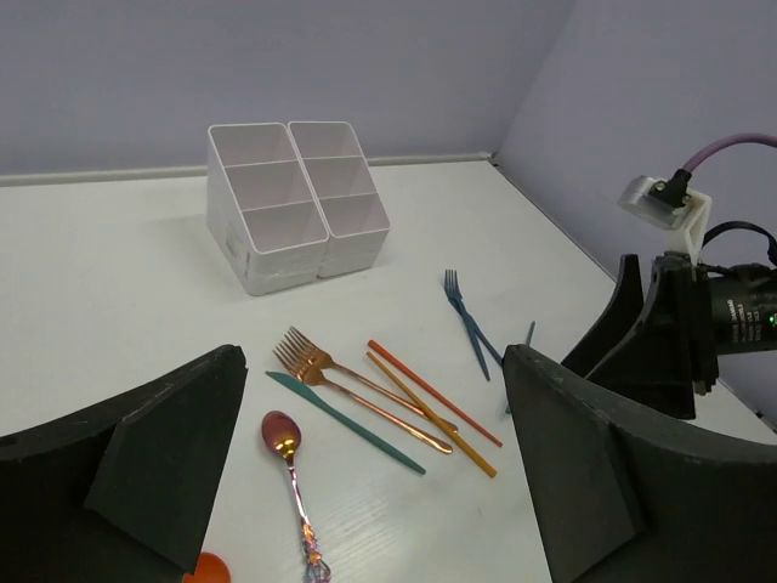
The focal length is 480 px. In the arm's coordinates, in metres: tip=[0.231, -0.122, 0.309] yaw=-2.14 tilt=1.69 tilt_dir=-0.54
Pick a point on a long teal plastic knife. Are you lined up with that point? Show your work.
Long teal plastic knife: at (298, 388)
Where the gripper would land if lowered straight down: below the image
Gap right in the image ≈ 0.001 m
Gap up in the image ≈ 0.190 m
Image right, in the arm's axes = (cos(yaw), sin(yaw)) = (cos(-2.14), sin(-2.14)) = (-0.539, -0.842)
Image up, in the arm's axes = (-sin(yaw), cos(yaw)) = (0.842, -0.539)
Move = gap right * image right + gap up * image up = 0.001 * (-0.539, -0.842) + 0.190 * (0.842, -0.539) = (0.159, -0.103) m
Target = tip + move = (0.231, -0.122) + (0.159, -0.103) = (0.390, -0.225) m
Length of the move = sqrt(0.159^2 + (-0.103)^2) = 0.189 m
Lined up (within 0.02 m)? 0.189 >= 0.02, so no
